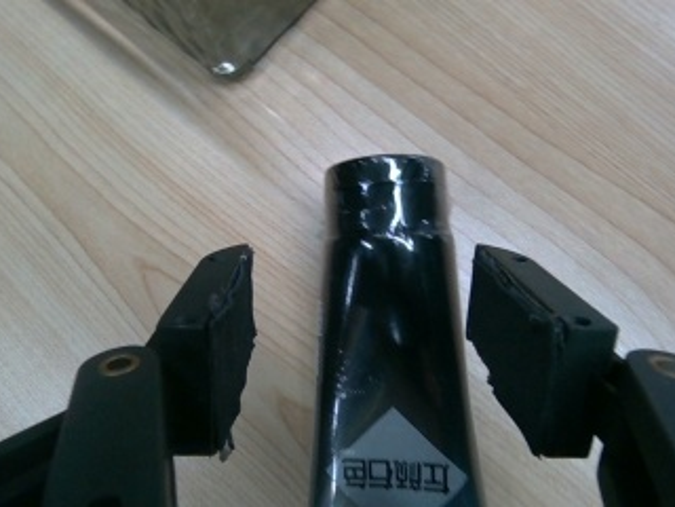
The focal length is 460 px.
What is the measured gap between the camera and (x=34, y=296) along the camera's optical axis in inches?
6.66

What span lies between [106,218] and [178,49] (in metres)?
0.07

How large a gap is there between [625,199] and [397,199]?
3.63 inches

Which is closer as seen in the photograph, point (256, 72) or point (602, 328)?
point (602, 328)

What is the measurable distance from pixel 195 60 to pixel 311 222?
8.4 centimetres

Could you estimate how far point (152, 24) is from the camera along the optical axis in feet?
0.61

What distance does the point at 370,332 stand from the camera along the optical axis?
0.12 meters

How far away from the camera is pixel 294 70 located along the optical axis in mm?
181

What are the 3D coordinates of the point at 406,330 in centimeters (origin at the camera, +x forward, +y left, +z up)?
(12.0, -1.8, -2.0)

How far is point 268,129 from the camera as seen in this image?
6.95 inches

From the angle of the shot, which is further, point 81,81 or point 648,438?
point 81,81

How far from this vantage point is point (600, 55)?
0.17m

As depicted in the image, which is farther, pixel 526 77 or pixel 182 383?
pixel 526 77

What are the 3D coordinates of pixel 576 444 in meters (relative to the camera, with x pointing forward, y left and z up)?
(0.075, -0.038, -0.031)

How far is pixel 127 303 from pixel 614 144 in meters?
0.19

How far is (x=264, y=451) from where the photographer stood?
153mm

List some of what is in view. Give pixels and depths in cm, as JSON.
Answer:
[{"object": "black tube", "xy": [387, 317], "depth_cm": 12.1}]

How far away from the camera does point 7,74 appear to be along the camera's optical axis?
190mm
